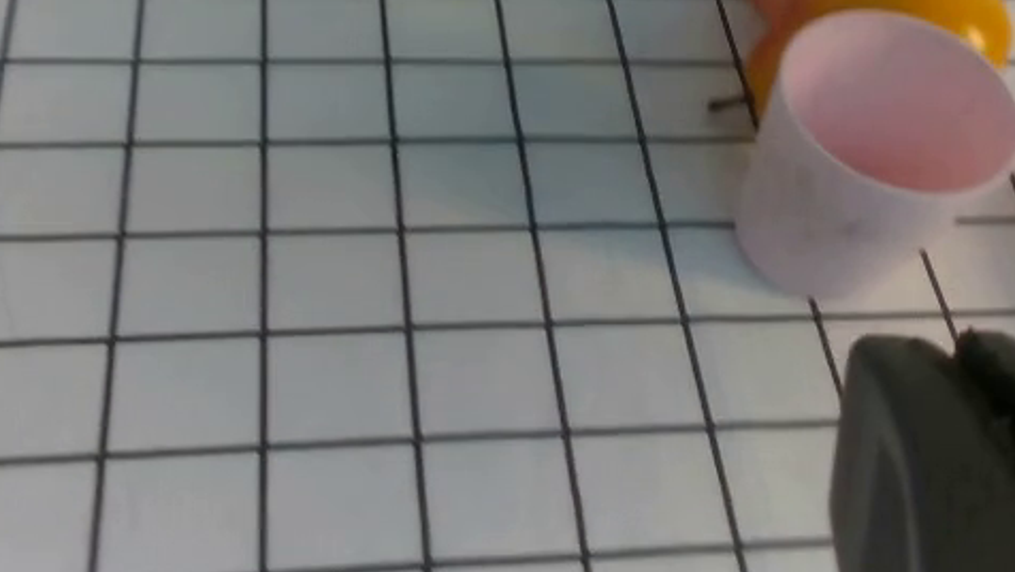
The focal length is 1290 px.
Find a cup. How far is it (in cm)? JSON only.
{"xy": [890, 126], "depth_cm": 47.4}
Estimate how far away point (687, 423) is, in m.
0.443
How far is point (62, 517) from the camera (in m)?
0.397
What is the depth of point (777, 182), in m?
0.442
